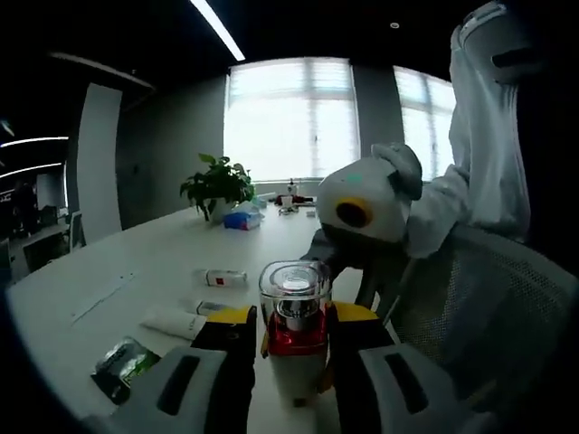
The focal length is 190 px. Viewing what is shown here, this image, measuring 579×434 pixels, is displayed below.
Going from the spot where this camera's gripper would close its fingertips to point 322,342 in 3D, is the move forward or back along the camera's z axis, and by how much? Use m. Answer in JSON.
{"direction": "back", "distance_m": 0.038}

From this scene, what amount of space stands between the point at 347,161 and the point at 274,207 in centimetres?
147.2

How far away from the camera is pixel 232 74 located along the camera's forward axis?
2199mm

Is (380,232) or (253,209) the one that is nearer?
(380,232)

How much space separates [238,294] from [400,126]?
274.4 centimetres

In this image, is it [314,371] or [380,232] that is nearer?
[314,371]

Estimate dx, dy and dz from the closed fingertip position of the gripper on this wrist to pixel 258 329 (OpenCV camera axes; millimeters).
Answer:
(-50, 120, 125)

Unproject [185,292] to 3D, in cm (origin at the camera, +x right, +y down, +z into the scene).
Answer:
(-22.4, 15.8, 33.0)

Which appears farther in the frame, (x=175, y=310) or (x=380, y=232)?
(x=175, y=310)

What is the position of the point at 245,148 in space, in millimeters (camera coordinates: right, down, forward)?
(-640, -918, 2426)

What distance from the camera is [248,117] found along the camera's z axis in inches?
91.85

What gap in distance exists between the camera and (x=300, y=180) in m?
2.429

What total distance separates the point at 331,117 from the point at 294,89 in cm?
64.0

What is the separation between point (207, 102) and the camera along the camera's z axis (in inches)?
89.50

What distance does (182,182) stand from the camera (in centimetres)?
251.8

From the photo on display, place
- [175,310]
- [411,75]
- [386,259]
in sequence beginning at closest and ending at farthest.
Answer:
[386,259] < [175,310] < [411,75]

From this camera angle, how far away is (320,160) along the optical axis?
238.5 cm

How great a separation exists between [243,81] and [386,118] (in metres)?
2.081

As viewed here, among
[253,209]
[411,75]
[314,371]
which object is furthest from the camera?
[411,75]

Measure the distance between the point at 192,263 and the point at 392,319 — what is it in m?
0.491

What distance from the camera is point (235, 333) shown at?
7.5cm

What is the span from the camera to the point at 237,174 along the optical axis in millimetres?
952

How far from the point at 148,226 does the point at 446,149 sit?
11.658ft

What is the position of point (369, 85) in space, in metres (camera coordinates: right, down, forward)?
(1.054, -1.804, 2.025)

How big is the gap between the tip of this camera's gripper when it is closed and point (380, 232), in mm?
77

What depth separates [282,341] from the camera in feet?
0.284

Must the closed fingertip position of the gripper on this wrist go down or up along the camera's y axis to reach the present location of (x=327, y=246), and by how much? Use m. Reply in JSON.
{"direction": "up", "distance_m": 0.023}
